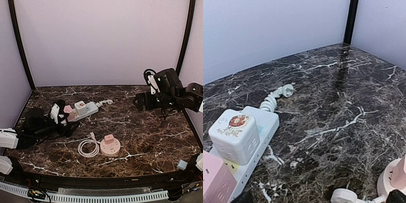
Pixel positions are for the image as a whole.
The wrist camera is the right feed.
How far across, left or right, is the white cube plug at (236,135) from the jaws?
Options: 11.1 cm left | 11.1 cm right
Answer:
11.1 cm left
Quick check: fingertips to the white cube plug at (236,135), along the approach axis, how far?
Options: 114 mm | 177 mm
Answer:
114 mm
